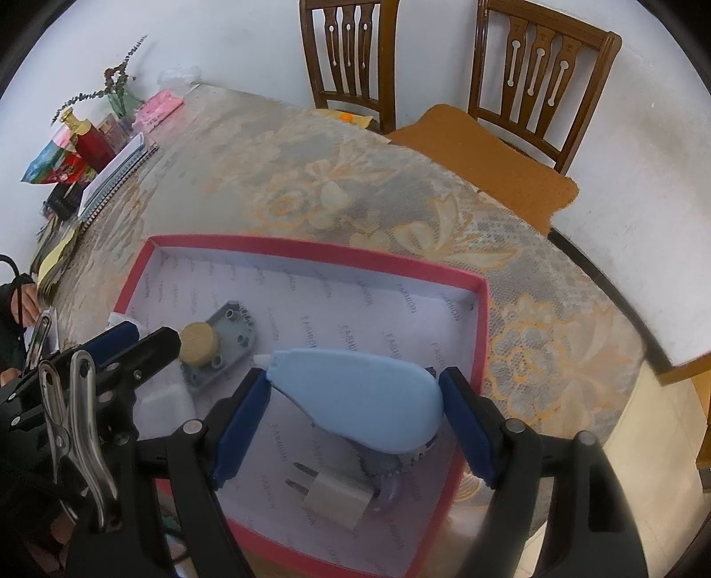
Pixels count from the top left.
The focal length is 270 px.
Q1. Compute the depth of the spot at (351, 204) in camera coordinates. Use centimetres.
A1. 20.9

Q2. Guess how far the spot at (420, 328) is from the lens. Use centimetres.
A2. 15.5

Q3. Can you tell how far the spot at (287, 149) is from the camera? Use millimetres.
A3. 261

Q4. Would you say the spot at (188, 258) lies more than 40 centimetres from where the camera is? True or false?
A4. false

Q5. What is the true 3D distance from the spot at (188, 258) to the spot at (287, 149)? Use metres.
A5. 0.157

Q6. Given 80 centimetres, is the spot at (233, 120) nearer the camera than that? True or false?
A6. true

